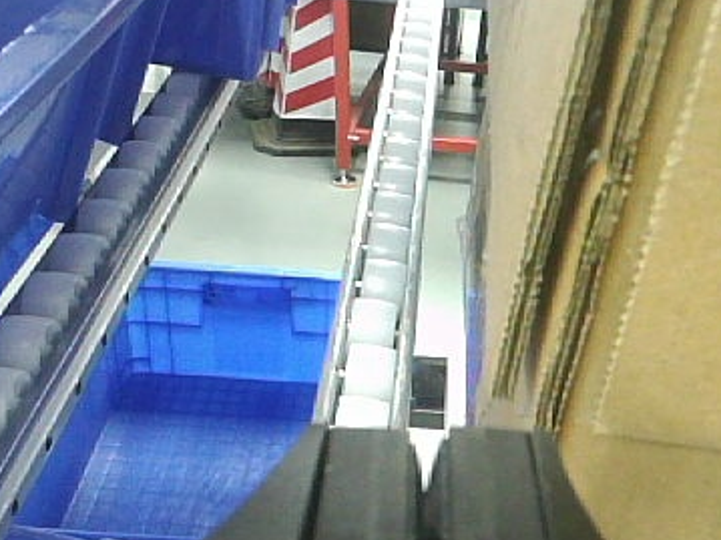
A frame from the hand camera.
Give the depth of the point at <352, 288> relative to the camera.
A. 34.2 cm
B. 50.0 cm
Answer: B. 50.0 cm
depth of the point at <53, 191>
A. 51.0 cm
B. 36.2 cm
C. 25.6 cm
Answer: A. 51.0 cm
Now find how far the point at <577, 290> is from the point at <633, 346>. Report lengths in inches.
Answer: 0.6 in
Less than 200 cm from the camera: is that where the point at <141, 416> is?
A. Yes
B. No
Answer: A. Yes
